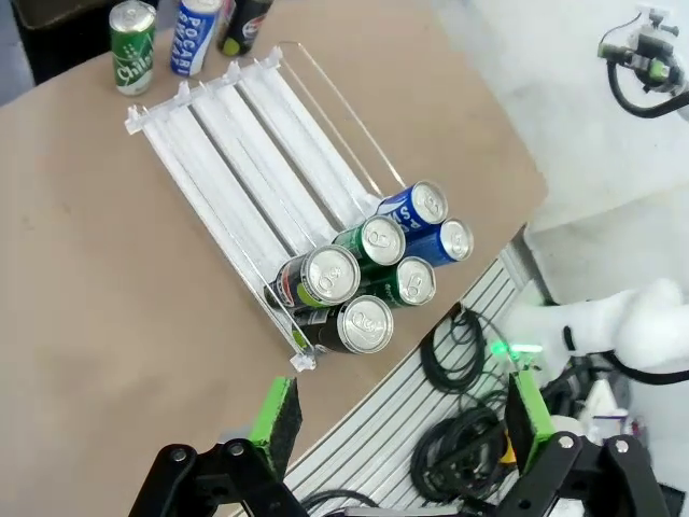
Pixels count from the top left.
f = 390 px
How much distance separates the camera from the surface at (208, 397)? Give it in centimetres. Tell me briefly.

I'd say 41.2 cm.

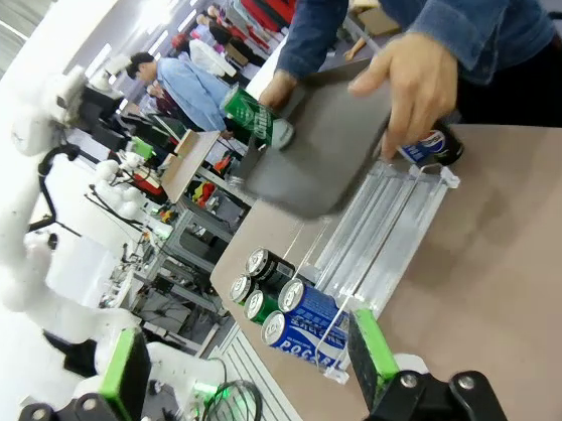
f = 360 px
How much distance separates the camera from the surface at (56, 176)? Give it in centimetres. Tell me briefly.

I'd say 300.8 cm.

